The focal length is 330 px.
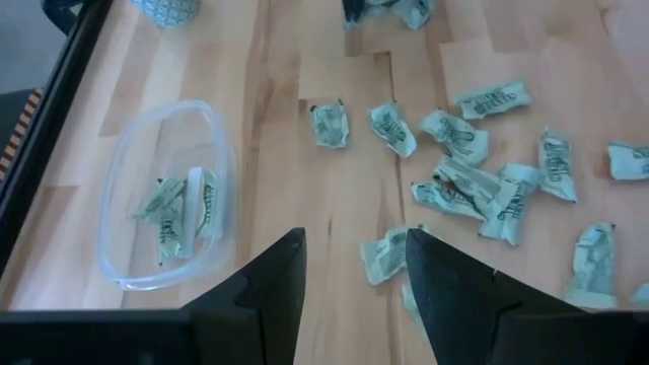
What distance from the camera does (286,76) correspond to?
319 mm

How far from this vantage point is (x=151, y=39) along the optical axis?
0.39 metres

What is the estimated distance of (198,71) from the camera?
0.35 m

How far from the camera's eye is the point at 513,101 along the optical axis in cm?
25.1

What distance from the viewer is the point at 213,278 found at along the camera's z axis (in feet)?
0.83

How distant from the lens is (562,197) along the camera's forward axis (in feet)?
0.71

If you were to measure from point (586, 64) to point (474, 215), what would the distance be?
16.4 centimetres

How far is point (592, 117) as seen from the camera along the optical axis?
9.47 inches

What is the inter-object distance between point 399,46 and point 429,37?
0.03m

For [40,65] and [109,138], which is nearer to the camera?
[109,138]

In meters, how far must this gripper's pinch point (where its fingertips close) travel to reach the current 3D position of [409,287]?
0.13

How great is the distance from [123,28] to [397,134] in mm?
375

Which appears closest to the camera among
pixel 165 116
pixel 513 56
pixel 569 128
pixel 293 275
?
pixel 293 275

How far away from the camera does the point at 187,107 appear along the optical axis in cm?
33.1

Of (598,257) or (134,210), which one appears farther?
(134,210)

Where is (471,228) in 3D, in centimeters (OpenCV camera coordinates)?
(10.0, 3.0, 22.7)

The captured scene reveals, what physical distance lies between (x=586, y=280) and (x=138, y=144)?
381mm

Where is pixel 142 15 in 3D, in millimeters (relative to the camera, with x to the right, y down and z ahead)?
(-232, -213, 407)

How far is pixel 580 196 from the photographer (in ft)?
0.72

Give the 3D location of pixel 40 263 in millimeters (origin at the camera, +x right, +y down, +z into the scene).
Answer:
(-259, 70, 293)

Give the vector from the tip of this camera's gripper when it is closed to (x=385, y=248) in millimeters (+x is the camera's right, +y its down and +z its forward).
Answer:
(30, 25, 118)

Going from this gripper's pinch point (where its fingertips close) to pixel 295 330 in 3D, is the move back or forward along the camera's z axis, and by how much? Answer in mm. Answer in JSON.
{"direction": "back", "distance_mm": 23}

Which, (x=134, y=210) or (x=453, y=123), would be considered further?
(x=134, y=210)

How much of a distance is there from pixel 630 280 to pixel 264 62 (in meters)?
0.34

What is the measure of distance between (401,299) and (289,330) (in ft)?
0.52

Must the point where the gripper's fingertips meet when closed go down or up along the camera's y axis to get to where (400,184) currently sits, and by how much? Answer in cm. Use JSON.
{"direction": "up", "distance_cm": 2.0}

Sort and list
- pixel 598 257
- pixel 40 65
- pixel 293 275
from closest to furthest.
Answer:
pixel 293 275 < pixel 598 257 < pixel 40 65
